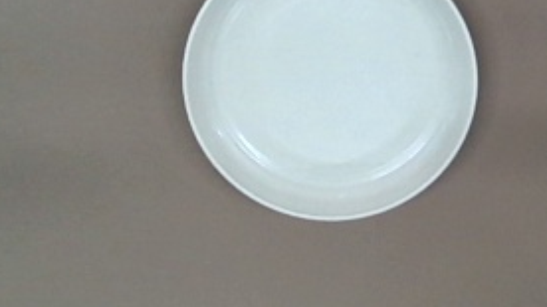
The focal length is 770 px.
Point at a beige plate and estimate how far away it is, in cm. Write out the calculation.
Pixel: (329, 80)
Opposite edges: (181, 80), (478, 80)
Apparent span = 478 - 181 = 297 px
True span ≈ 20.1 cm
Distance from the camera = focal length * true span / apparent span = 770 * 20.1 / 297 = 52.1 cm
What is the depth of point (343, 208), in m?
0.546
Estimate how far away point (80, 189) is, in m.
0.566
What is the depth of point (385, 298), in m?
0.586
